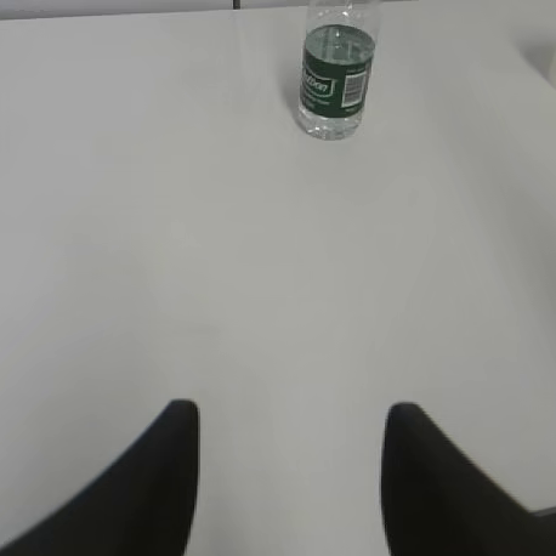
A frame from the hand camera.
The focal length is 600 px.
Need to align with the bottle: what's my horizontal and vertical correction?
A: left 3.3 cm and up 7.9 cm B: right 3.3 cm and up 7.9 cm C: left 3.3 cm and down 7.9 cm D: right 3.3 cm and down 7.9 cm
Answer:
B
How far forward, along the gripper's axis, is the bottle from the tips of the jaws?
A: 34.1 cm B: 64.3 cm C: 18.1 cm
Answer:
A
